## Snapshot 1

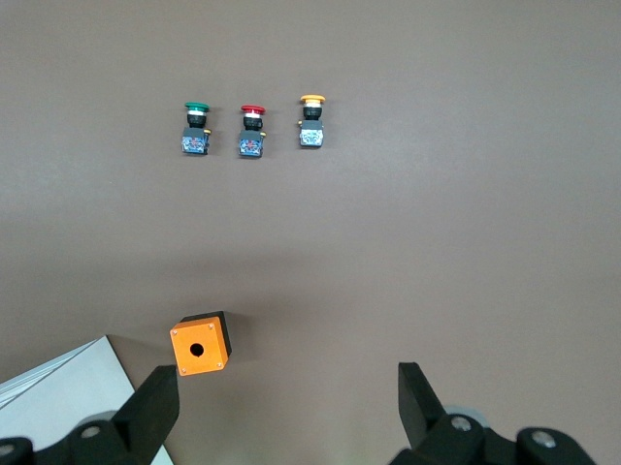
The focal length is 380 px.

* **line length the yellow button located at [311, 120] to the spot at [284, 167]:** 88 mm.
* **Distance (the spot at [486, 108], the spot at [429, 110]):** 94 mm.
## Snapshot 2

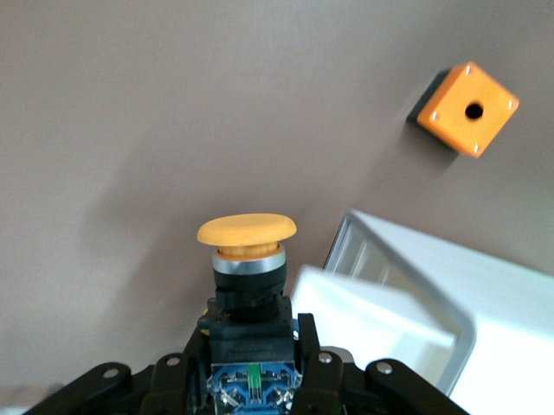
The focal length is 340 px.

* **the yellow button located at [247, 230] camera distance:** 133 mm.
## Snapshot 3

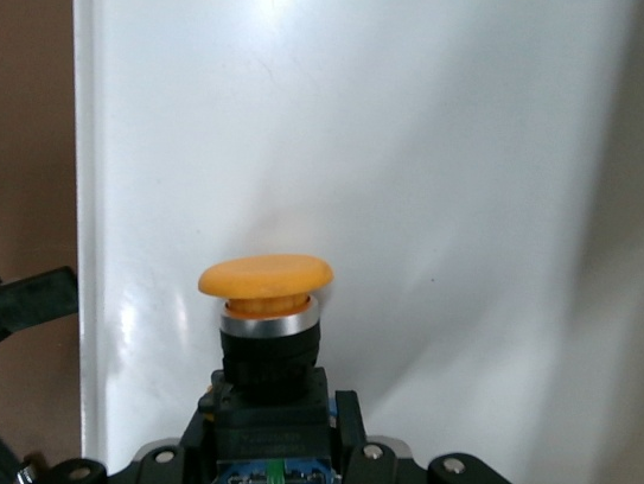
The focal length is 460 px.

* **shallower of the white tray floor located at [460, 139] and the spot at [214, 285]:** The spot at [214, 285].
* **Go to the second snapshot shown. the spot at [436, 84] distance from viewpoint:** 415 mm.
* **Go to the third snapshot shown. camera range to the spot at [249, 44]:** 161 mm.
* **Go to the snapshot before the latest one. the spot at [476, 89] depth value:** 364 mm.
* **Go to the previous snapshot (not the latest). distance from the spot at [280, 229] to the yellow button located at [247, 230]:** 14 mm.
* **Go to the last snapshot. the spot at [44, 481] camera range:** 103 mm.
